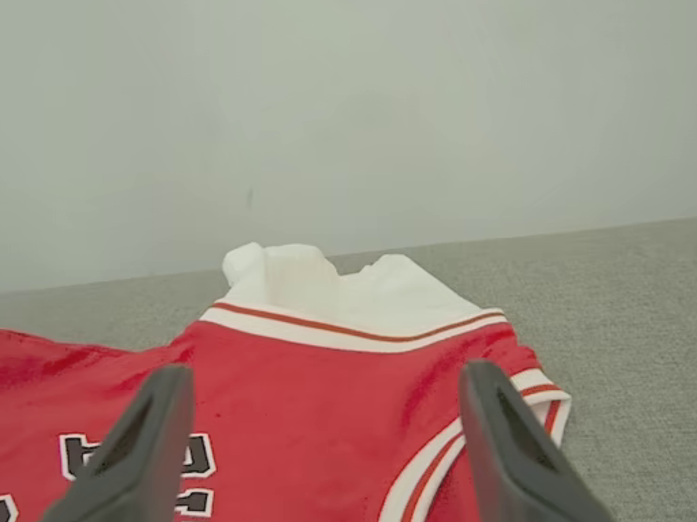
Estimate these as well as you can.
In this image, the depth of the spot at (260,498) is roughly 239mm.
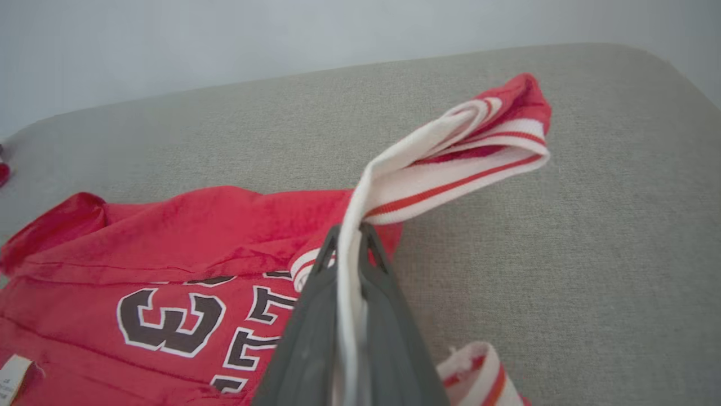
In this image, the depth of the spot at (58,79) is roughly 575mm.
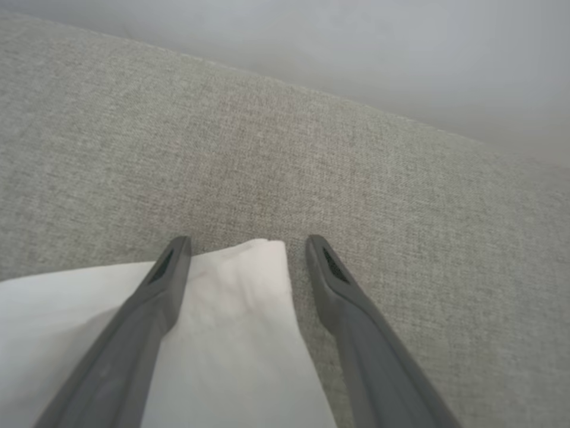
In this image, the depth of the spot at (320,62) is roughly 268mm.
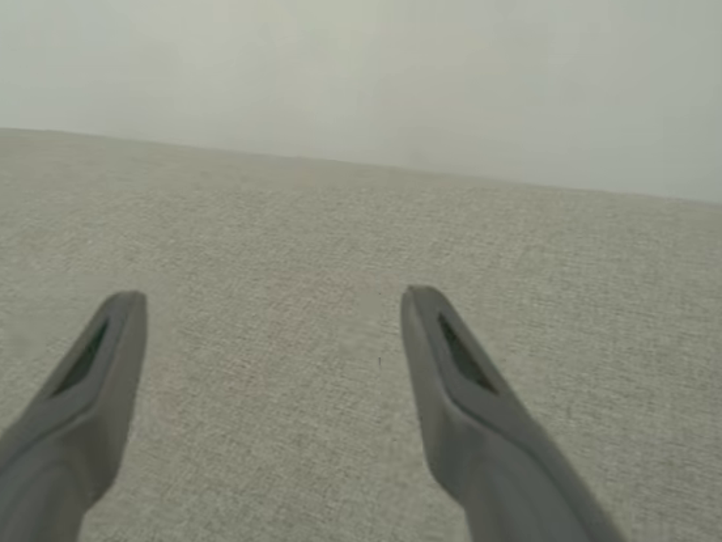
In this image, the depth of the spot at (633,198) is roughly 352mm.
